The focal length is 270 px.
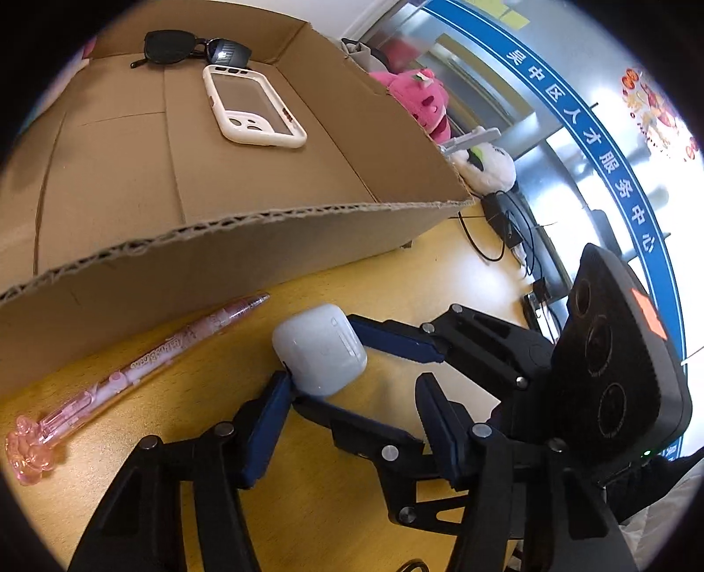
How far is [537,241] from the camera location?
0.599 m

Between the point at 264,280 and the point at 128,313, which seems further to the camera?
the point at 264,280

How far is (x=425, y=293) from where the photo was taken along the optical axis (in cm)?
23.0

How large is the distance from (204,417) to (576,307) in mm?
176

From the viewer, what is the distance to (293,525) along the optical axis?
0.303 feet

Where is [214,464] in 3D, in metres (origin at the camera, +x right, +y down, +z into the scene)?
(-0.038, 0.044, 0.058)

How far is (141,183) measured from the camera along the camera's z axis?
4.05 inches

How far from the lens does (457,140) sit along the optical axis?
29.6 cm

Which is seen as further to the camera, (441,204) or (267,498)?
(441,204)

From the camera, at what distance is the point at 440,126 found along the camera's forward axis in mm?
440

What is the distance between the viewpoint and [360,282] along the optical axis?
0.184 metres

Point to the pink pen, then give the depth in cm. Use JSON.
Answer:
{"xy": [137, 365], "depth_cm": 7.7}

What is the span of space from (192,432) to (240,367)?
0.038m

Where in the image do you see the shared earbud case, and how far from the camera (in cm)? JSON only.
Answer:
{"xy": [319, 348], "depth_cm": 11.5}

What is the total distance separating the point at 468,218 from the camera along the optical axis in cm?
42.2

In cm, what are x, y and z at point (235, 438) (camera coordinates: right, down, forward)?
(-3.7, 4.2, 7.2)

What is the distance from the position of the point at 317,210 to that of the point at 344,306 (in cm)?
10.6

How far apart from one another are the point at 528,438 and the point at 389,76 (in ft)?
1.997

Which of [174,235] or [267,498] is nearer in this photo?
[174,235]
